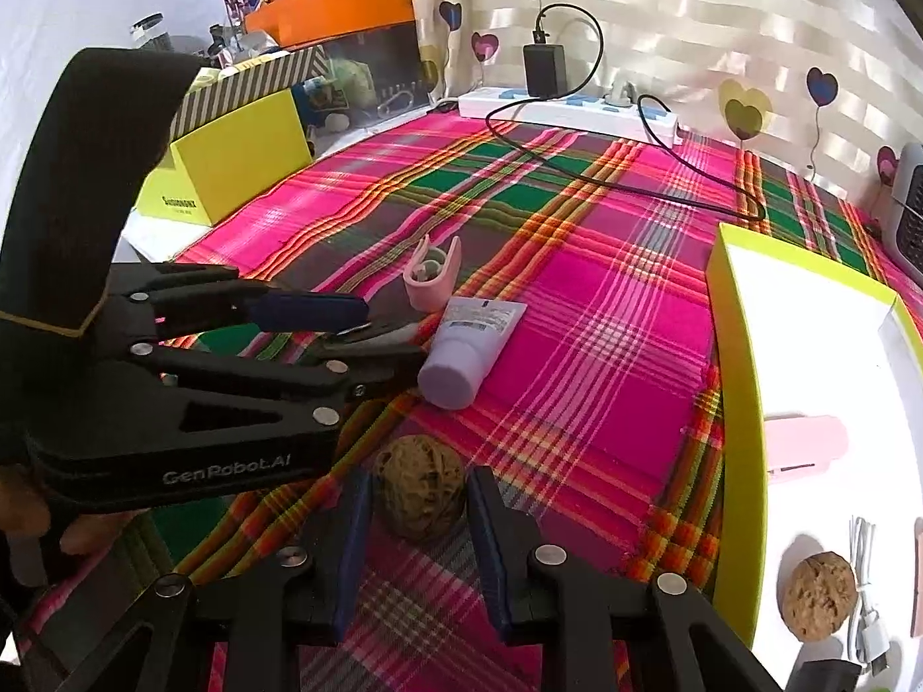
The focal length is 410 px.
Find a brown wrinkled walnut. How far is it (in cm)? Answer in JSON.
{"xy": [419, 477], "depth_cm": 11.3}
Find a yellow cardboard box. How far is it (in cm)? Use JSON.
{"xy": [214, 169], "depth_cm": 31.4}
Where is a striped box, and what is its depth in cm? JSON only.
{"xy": [276, 71], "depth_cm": 30.6}
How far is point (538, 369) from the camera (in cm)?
16.4
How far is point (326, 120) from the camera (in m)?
0.465
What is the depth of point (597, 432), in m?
0.140
